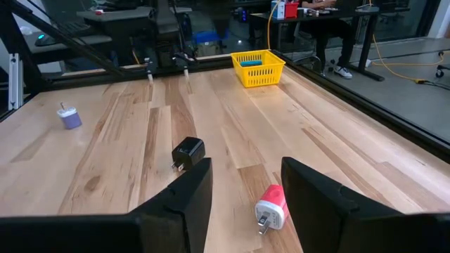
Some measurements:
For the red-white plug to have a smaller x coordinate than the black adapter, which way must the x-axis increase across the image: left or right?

left

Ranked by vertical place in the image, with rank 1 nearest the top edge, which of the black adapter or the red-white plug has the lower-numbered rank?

the black adapter

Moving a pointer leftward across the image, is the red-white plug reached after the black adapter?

no

